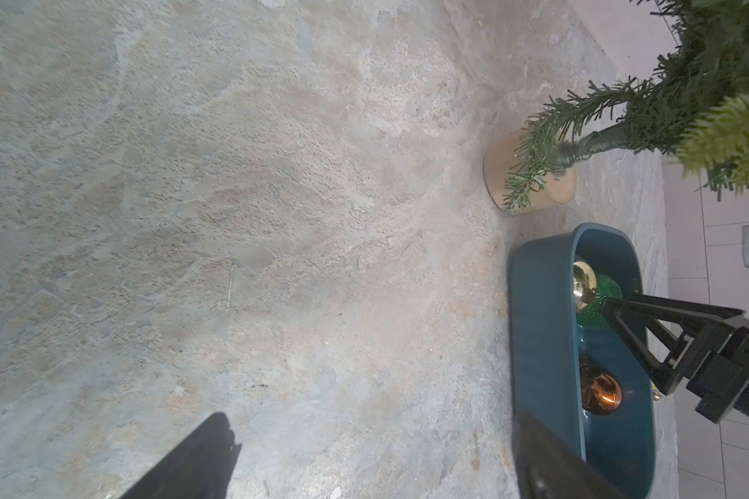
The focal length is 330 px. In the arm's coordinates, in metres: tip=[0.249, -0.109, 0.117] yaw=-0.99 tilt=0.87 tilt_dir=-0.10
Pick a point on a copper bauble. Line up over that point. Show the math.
Copper bauble: at (600, 393)
Spot straight below the gripper: (258, 361)
Error right in the picture ≈ 0.352 m
Error up in the picture ≈ -0.063 m
Picture right, in the arm's axes = (cos(yaw), sin(yaw)) = (cos(-0.99), sin(-0.99)) = (0.549, -0.836)
Picture up, in the arm's axes = (-sin(yaw), cos(yaw)) = (0.836, 0.549)
Move = error right · picture right + error up · picture up = 0.352 · (0.549, -0.836) + (-0.063) · (0.836, 0.549) = (0.141, -0.329) m
New position = tip + move = (0.249, -0.109) + (0.141, -0.329) = (0.390, -0.438) m
Length of the move = √(0.141² + (-0.329)²) = 0.358 m
Lined up already (within 0.02 m)? 0.358 ≥ 0.02, so no
